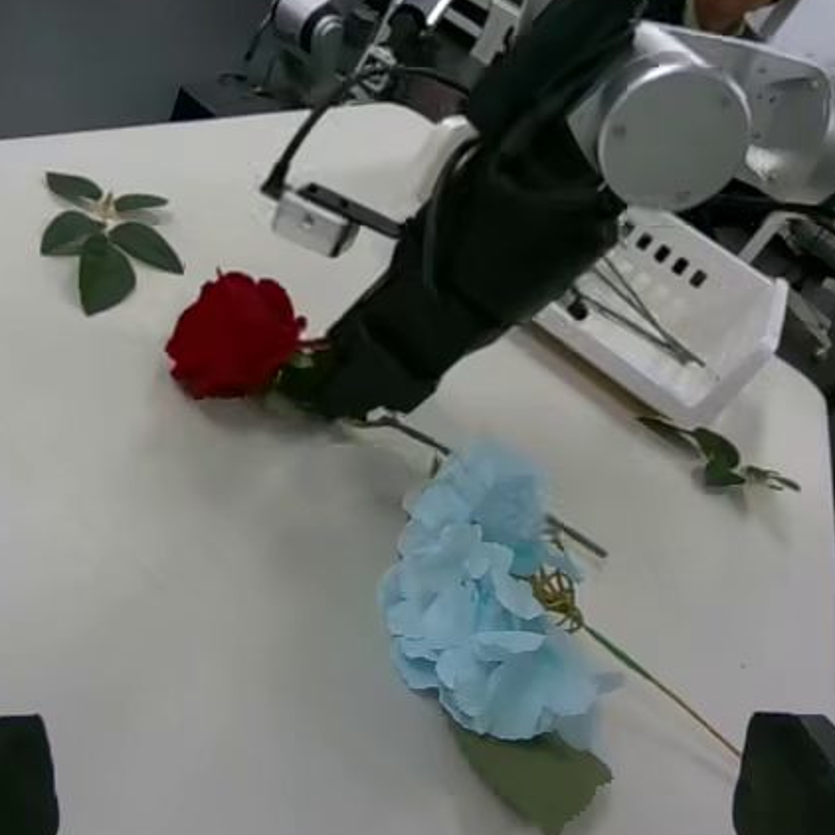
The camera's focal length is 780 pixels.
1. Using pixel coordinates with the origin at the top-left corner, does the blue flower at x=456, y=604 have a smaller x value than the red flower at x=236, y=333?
no
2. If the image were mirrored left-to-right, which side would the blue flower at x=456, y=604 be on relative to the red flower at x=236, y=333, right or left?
left
